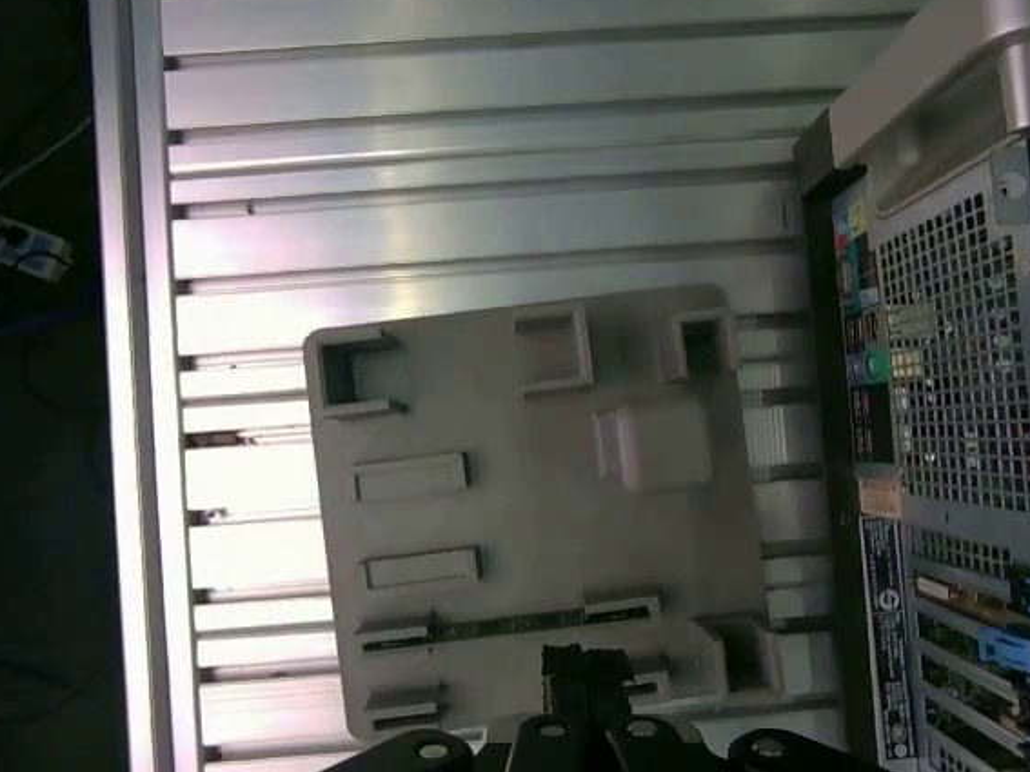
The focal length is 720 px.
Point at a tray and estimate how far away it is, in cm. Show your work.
Pixel: (507, 505)
Endpoints: (326, 540), (753, 488)
Apparent size = √((753 − 326)² + (540 − 488)²) = 430 px
Real size ≈ 21.6 cm
Distance = focal length × real size / apparent size = 720 × 21.6 / 430 = 36.2 cm
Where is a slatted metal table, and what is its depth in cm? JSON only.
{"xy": [471, 140], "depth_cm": 37.6}
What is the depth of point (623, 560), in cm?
36.1
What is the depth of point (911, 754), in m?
0.347
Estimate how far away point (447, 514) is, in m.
0.358
